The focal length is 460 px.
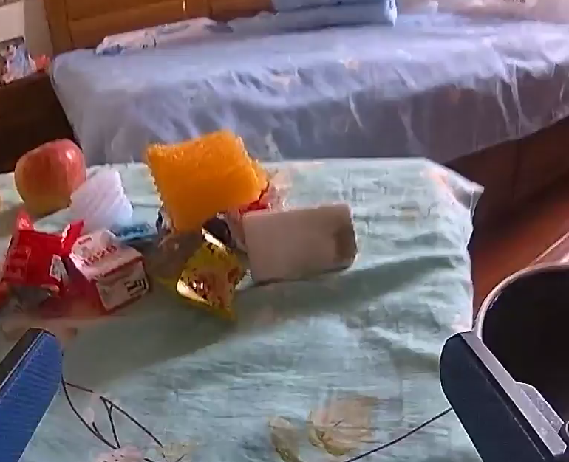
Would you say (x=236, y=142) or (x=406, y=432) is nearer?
(x=406, y=432)

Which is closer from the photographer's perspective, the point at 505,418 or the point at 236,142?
the point at 505,418

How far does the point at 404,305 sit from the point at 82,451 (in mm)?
218

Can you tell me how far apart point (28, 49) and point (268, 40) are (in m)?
1.51

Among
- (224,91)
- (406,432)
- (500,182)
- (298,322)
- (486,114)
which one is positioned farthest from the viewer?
(500,182)

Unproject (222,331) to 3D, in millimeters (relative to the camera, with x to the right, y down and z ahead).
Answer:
(-40, 67, 293)

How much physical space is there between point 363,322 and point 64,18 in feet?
8.26

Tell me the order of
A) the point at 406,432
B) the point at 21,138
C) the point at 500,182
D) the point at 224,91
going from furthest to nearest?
the point at 21,138, the point at 500,182, the point at 224,91, the point at 406,432

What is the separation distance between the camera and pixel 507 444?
7.5cm

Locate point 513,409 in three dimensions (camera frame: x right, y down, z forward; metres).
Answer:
(0.045, 0.035, 0.076)

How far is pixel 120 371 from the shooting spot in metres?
0.27

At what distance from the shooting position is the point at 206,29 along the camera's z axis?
7.093ft

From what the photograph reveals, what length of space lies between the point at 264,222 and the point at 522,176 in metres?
1.11

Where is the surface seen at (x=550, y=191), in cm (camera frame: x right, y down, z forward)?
(92.2, -12.1, 137.5)

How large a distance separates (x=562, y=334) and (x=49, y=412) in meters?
0.40

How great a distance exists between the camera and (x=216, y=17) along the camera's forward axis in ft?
8.32

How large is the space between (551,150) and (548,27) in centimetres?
54.4

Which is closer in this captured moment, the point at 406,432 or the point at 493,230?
the point at 406,432

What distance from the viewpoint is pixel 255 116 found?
69.9 centimetres

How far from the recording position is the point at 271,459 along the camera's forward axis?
0.21m

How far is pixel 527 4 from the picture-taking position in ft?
5.25

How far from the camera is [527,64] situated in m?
1.02

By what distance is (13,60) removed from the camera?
6.324 ft
